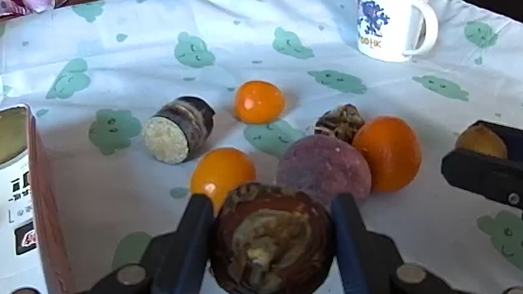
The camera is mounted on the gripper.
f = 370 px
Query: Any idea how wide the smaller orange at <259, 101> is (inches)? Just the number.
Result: 1.6
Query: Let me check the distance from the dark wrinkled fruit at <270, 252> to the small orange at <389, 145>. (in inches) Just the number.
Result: 5.4
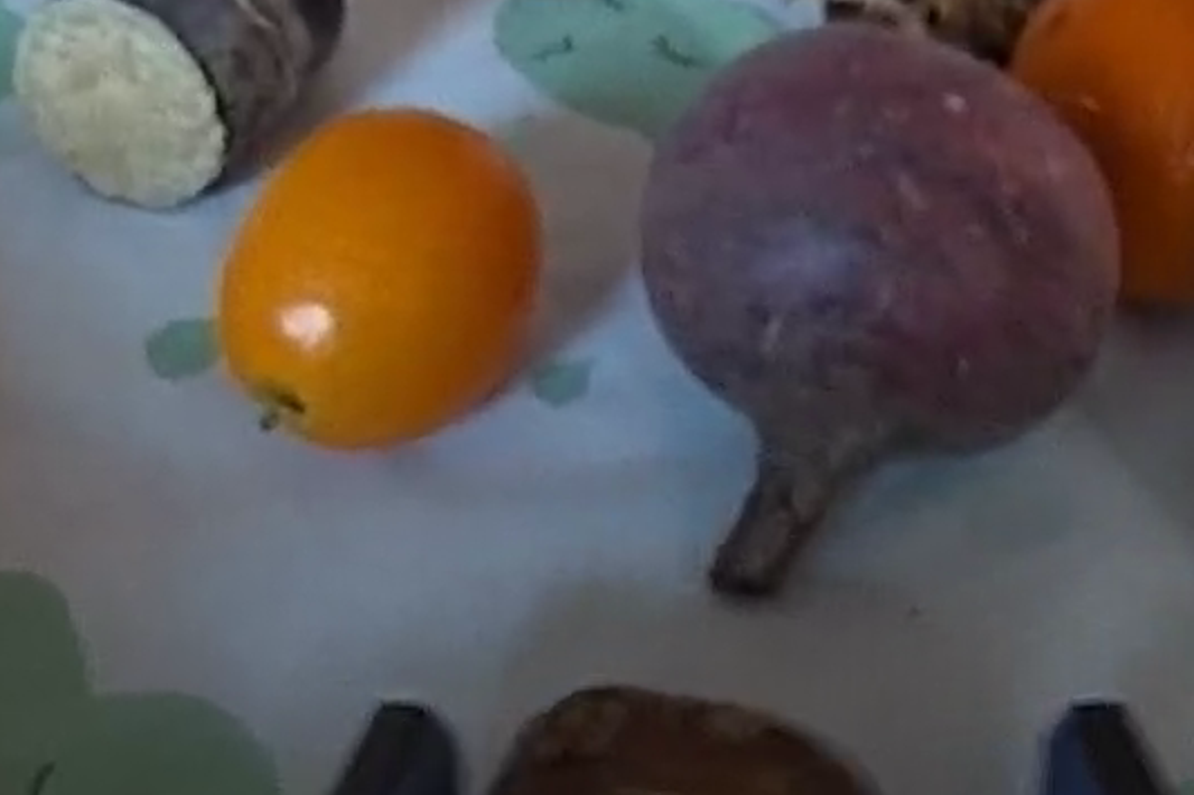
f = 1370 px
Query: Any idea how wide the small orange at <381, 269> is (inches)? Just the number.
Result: 1.4
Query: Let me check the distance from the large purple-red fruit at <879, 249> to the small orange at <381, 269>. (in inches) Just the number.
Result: 2.1
